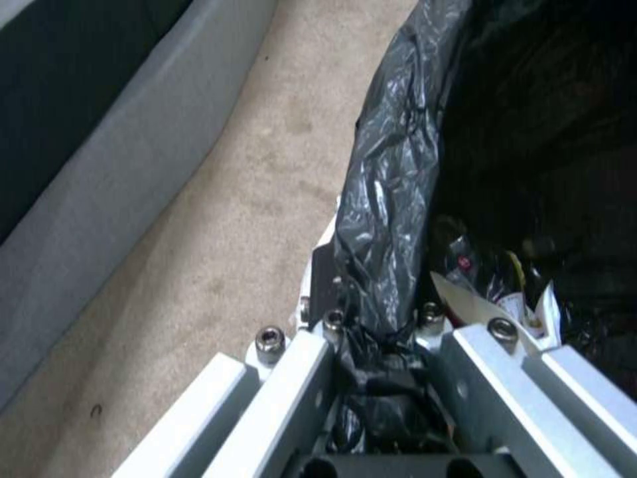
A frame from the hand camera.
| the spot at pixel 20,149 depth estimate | 372 mm |
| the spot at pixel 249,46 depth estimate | 790 mm |
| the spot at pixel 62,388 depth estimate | 514 mm |
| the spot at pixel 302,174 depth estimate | 621 mm |
